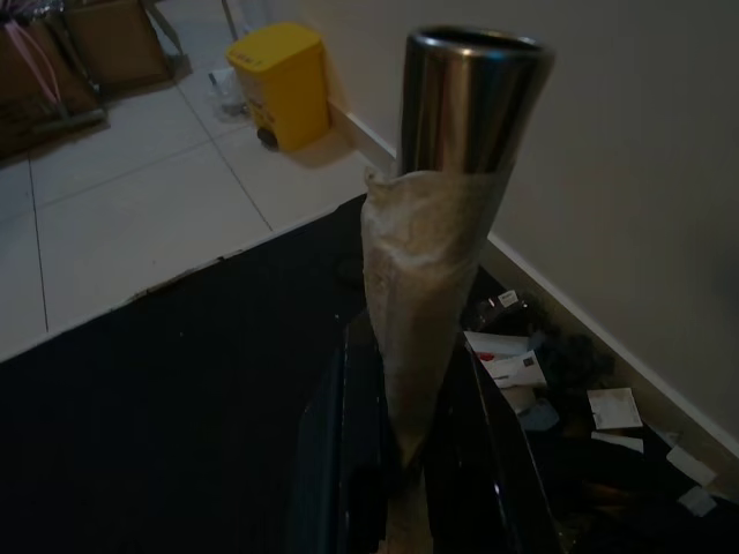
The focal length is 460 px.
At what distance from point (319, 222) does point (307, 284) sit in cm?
18.3

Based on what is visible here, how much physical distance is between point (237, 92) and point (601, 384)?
1.245 meters

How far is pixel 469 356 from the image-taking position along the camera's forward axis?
0.254ft

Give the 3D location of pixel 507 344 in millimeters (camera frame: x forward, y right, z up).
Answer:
(789, 239, -114)

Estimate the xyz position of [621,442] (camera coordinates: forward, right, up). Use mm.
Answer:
(677, 378, -245)

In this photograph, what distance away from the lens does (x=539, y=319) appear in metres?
0.809

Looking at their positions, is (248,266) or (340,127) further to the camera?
(340,127)

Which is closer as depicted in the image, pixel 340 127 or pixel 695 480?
pixel 695 480

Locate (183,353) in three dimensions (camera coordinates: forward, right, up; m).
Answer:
(0.858, -0.345, -0.141)

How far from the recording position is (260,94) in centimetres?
115.7

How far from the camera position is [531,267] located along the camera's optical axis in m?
0.813

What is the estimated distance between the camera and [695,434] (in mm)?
629

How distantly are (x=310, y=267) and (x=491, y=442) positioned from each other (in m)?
0.914

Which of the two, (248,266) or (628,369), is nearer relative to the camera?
(628,369)

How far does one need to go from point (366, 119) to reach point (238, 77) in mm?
363

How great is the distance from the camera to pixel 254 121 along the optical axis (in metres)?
1.304

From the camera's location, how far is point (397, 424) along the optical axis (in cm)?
6.8

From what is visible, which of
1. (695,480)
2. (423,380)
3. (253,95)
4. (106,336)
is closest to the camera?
(423,380)

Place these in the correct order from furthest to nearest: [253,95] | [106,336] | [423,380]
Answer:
1. [253,95]
2. [106,336]
3. [423,380]

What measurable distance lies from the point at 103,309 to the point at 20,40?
914 mm

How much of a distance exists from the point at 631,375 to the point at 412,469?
750 mm

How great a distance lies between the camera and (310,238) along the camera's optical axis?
1.023 m

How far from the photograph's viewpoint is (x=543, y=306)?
2.654ft
